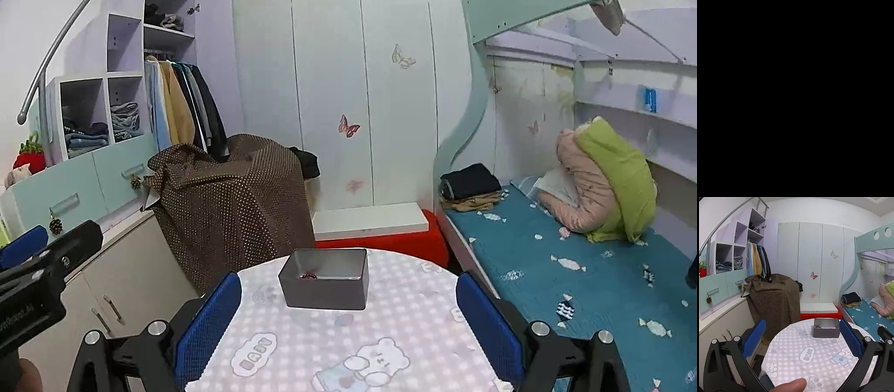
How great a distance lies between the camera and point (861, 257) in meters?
1.28

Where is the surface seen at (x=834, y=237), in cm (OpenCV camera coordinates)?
(63.9, -98.4, 126.8)

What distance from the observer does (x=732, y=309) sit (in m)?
0.66

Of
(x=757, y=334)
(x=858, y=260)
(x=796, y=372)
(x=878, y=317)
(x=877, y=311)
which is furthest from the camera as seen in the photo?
(x=858, y=260)

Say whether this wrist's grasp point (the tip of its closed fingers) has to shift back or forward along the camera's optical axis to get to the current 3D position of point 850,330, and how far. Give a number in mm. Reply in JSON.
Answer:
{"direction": "back", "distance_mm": 52}

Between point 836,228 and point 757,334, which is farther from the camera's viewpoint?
point 836,228

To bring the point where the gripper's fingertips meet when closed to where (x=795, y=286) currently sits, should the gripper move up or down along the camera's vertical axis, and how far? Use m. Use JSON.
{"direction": "up", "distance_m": 0.135}

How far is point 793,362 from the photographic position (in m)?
0.30

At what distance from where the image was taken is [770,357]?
0.33m

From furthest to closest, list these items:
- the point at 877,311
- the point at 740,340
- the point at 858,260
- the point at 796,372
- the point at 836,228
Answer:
the point at 858,260 > the point at 836,228 > the point at 877,311 > the point at 796,372 > the point at 740,340

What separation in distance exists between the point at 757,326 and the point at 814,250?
1.54 metres

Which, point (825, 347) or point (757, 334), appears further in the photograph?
point (825, 347)

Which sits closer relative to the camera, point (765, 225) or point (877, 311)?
point (877, 311)

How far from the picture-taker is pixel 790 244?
1390mm

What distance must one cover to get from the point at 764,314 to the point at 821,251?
4.188ft

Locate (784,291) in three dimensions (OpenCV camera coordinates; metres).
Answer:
(-0.114, -0.026, 0.844)

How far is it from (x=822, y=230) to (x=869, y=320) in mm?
1581

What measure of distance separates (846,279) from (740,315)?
1678 millimetres

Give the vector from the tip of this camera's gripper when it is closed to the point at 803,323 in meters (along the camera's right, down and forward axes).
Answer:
(0.036, 0.156, 0.442)

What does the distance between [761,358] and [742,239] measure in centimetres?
153.6

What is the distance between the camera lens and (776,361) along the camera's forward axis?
30.8 centimetres

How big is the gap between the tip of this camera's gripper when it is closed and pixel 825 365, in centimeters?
30.7

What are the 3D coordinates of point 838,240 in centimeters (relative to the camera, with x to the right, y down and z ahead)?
(70.5, -93.6, 127.6)

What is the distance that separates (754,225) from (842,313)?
7.298 ft

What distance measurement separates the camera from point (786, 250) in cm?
142.4

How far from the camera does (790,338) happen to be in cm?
44.5

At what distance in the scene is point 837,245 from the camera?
1307 mm
